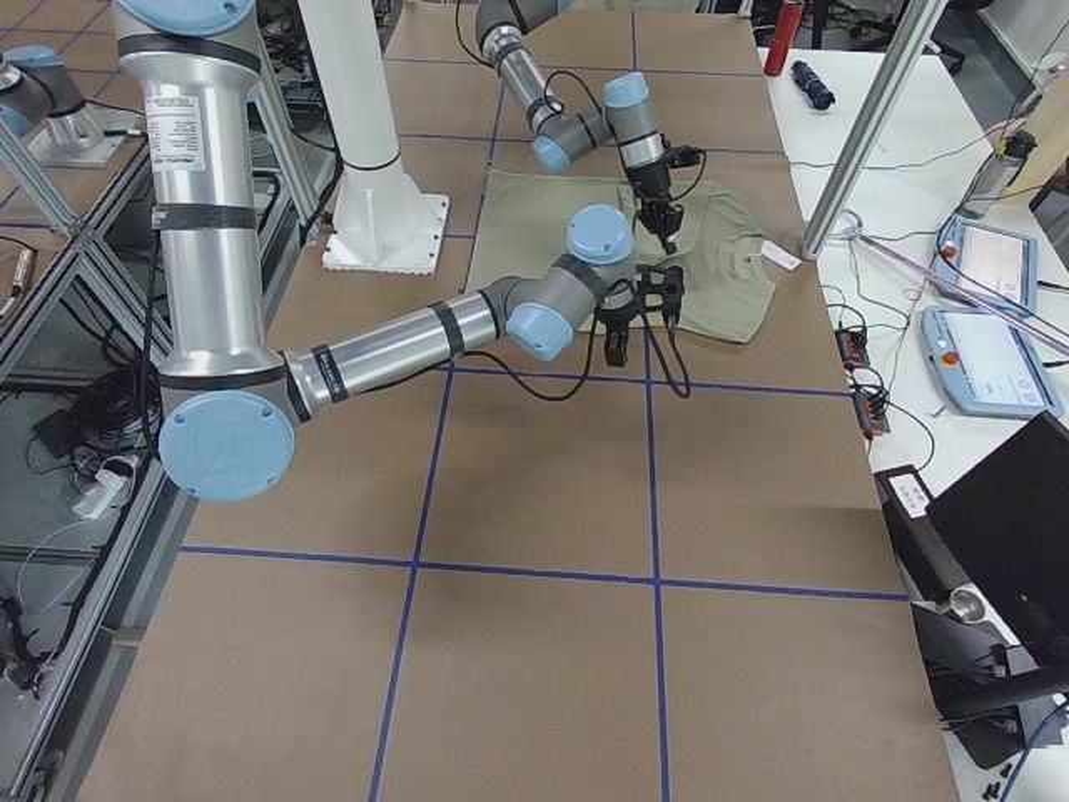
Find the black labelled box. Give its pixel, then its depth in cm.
(932, 575), 106.5 cm
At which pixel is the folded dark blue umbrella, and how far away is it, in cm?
(805, 79), 204.0 cm
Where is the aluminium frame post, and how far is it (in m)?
(916, 27), 1.021 m
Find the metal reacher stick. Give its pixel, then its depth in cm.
(952, 284), 149.4 cm
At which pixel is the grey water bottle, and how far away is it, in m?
(1001, 169), 1.569 m
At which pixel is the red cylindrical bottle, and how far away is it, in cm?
(787, 25), 197.7 cm
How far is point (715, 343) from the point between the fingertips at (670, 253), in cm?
21.6
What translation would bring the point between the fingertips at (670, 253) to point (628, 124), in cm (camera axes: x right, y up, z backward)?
-10.3, 20.4, 12.3
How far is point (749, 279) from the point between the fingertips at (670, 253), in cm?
26.5
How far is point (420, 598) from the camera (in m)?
0.987
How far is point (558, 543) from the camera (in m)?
1.042
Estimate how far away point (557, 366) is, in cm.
125.8
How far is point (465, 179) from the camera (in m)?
1.610
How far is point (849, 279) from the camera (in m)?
1.553
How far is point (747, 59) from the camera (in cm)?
198.0
